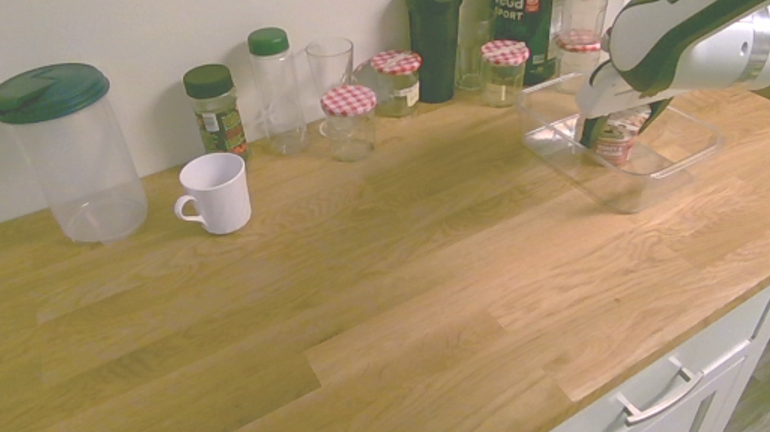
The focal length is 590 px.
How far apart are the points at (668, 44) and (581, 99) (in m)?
0.217
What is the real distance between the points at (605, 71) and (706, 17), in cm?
21.9
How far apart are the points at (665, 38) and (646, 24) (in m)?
0.028
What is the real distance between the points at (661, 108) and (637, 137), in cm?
6.1
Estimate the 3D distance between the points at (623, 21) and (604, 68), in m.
0.125
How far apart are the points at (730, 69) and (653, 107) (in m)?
0.261
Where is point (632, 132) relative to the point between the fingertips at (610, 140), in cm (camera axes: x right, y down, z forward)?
3.5, -1.2, 0.5
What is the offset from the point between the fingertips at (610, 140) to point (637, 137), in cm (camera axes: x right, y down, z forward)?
3.9, -0.4, -0.2
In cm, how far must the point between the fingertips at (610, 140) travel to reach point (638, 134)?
4.1
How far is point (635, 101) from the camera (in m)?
0.775
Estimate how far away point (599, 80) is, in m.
0.724
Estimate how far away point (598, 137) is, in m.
0.835
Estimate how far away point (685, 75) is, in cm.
57.3
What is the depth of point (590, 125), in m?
0.833
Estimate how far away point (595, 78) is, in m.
0.724
